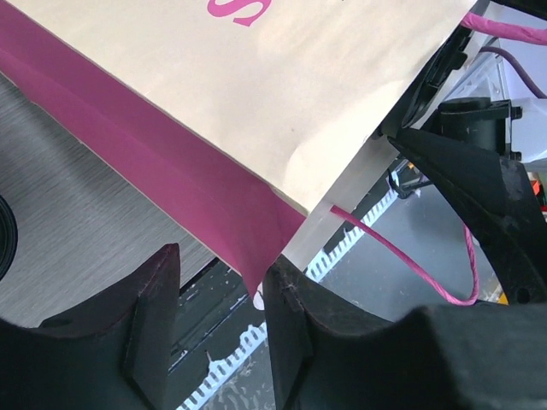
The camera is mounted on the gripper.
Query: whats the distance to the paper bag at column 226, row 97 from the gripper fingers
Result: 7.1 centimeters
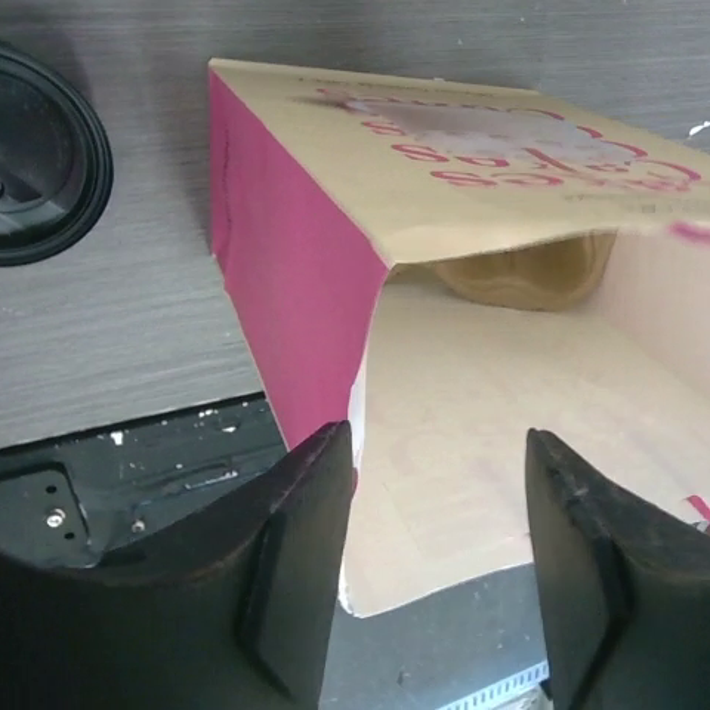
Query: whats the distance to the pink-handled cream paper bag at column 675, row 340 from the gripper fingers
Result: 21.5 centimeters
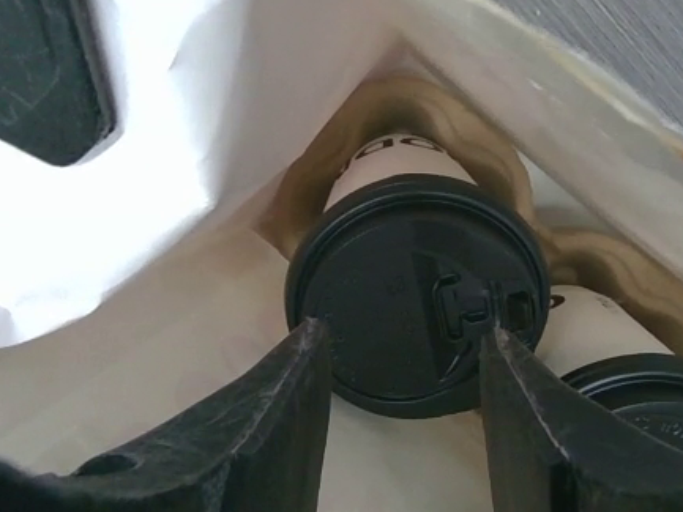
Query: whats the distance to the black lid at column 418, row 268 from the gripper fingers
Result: 4.4 centimeters
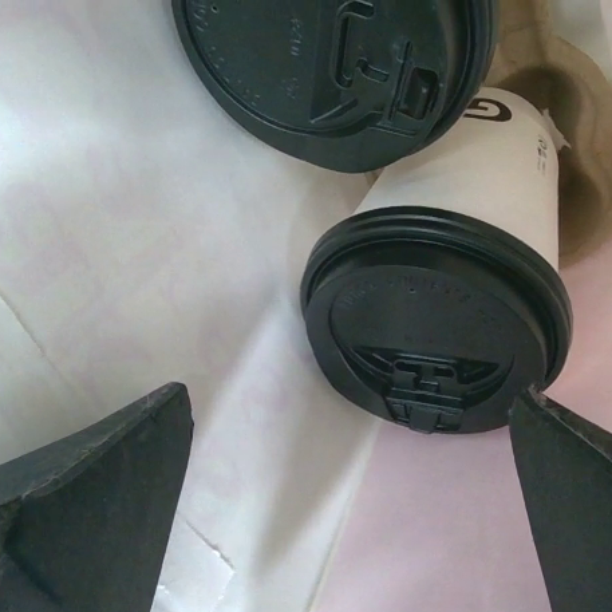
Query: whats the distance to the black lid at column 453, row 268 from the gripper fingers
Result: 5.2 centimeters
